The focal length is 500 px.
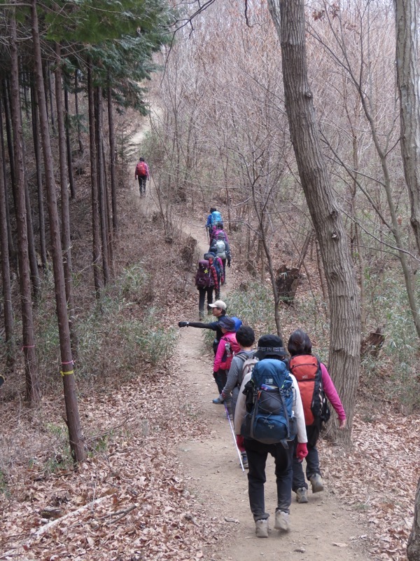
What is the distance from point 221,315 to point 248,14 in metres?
12.4

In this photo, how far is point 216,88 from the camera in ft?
54.2

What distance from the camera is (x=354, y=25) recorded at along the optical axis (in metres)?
10.3

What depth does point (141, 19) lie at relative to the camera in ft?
24.7

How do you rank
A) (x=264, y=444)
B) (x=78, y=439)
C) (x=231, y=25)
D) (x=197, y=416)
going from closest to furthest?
1. (x=264, y=444)
2. (x=78, y=439)
3. (x=197, y=416)
4. (x=231, y=25)

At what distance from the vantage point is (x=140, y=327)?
488 inches

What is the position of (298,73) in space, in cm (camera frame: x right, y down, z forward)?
(116, -271, 658)

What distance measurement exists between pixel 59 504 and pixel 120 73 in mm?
13158

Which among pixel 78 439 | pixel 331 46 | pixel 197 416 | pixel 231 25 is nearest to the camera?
pixel 78 439

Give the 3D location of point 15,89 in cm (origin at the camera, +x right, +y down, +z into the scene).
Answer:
(-365, -358, 941)

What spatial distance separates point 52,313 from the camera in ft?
46.0

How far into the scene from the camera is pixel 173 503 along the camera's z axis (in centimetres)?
548

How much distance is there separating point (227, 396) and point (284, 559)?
8.07 ft

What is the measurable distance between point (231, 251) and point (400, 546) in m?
17.3

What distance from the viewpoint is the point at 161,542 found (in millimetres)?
4641

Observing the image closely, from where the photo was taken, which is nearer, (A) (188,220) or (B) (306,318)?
(B) (306,318)

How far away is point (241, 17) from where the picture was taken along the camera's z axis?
54.4 ft

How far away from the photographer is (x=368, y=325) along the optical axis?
14.2 meters

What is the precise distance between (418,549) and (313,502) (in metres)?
1.67

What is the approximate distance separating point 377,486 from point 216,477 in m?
1.94

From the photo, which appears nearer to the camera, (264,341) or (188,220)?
(264,341)

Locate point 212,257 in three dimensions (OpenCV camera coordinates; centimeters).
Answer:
(7, -64, 1373)

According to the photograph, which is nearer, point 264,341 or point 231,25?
point 264,341
